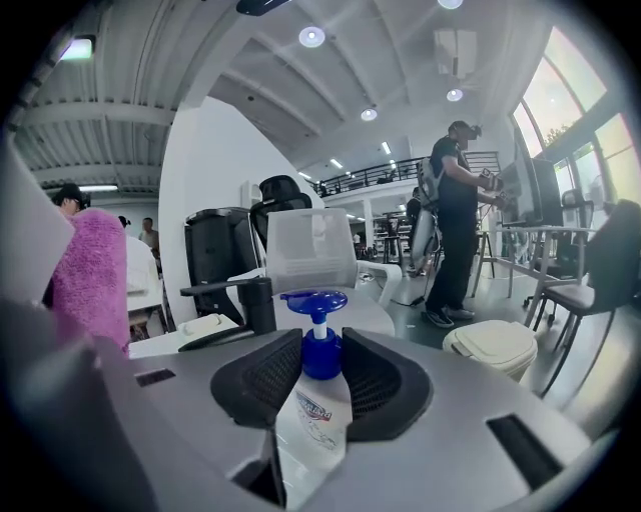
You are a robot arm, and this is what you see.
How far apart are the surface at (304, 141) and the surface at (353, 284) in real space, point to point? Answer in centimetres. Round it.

692 centimetres

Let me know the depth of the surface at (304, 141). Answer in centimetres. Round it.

549 centimetres

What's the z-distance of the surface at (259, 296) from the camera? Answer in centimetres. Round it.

17 centimetres

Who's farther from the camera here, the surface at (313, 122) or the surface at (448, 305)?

the surface at (313, 122)

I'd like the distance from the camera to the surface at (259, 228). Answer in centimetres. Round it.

112 centimetres

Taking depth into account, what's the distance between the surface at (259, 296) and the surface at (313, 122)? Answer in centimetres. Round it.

707 centimetres

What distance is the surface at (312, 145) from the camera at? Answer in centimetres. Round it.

558 centimetres

